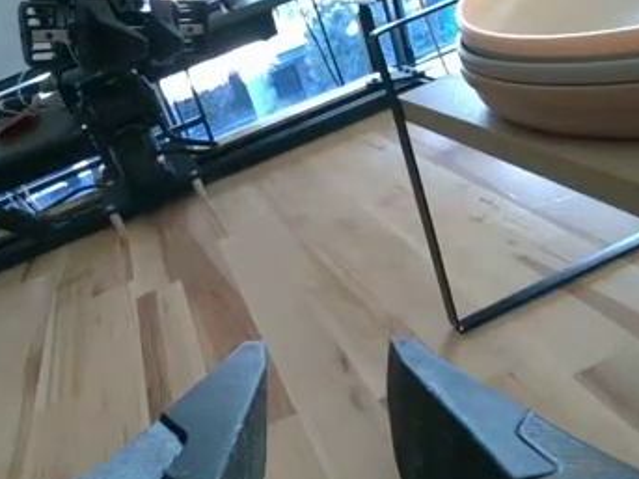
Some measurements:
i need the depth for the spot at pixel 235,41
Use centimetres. 104.1 cm.
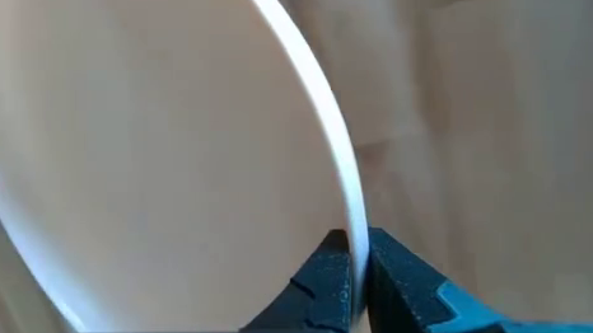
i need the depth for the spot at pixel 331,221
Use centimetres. 10.5 cm.
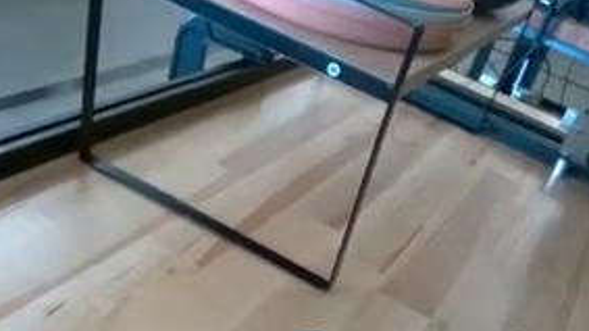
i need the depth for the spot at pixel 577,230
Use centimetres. 61.9 cm.
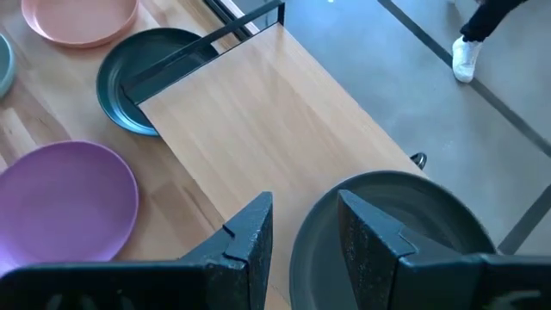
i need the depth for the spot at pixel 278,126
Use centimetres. 30.4 cm.
